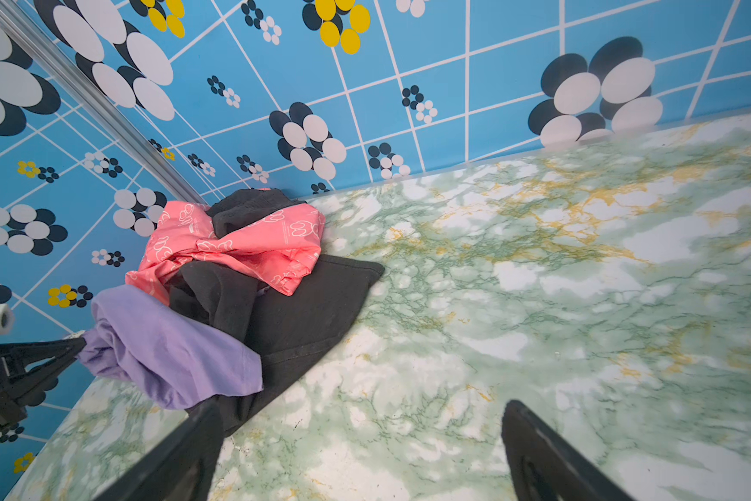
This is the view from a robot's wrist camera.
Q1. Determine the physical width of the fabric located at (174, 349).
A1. About 11.2 centimetres

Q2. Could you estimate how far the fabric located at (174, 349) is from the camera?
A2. About 36.6 centimetres

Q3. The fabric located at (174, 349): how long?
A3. About 22.9 centimetres

